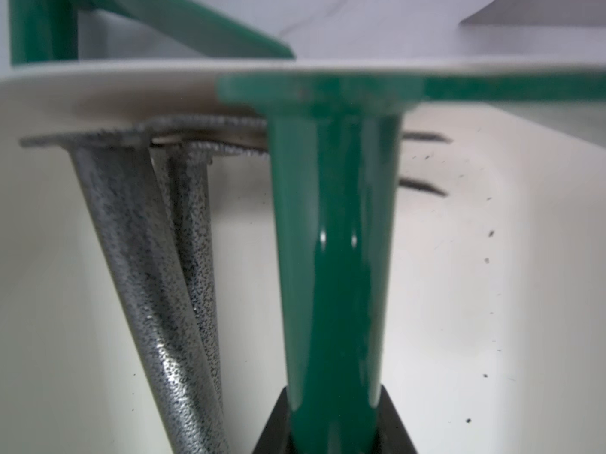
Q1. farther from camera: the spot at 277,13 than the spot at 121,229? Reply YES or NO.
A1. YES

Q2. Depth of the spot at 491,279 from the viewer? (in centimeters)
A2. 15.7 cm

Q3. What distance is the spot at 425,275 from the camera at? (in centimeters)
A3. 15.7 cm

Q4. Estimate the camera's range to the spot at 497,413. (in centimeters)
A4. 17.0 cm

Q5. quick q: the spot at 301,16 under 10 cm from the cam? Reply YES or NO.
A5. NO

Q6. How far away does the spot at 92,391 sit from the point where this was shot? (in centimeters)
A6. 16.4 cm

